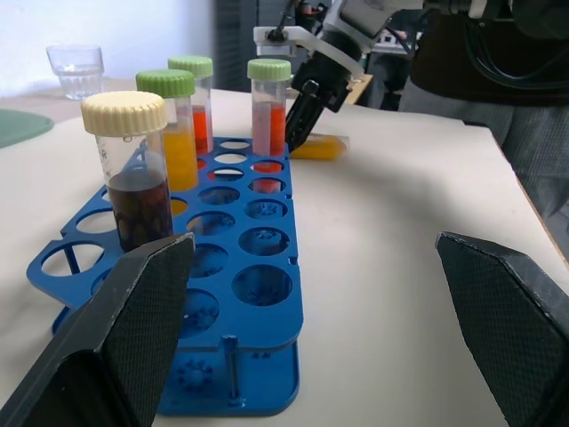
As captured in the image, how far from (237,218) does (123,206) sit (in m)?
0.068

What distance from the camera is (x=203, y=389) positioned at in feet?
0.535

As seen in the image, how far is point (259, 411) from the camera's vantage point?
15.8 cm

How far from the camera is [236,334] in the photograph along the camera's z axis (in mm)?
141

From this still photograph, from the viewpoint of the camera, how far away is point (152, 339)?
7.1 cm

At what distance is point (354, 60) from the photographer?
371 millimetres

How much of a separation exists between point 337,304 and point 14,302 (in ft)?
0.655

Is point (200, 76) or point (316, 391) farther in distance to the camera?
point (200, 76)

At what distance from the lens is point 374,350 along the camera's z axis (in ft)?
0.630

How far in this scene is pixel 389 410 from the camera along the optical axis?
0.533 feet

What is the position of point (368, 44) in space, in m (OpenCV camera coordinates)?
(0.084, -0.176, 0.363)

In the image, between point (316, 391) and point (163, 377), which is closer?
point (163, 377)

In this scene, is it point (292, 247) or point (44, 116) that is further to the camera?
point (44, 116)

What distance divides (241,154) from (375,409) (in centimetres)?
23.0

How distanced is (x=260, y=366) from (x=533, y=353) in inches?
5.45

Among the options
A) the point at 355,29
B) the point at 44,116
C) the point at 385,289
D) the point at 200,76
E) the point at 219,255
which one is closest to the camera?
the point at 219,255

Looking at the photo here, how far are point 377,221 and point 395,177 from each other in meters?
0.105

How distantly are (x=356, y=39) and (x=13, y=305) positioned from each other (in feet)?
1.201

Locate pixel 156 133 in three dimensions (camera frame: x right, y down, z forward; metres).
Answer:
(-0.060, -0.037, 0.162)

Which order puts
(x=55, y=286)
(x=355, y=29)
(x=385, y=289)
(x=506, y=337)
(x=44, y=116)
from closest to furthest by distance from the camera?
(x=506, y=337) → (x=55, y=286) → (x=385, y=289) → (x=355, y=29) → (x=44, y=116)

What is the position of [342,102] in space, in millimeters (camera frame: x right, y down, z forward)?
(62, -124, 394)

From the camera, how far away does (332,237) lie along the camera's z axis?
28.5 cm

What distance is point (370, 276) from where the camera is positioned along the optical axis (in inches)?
9.64
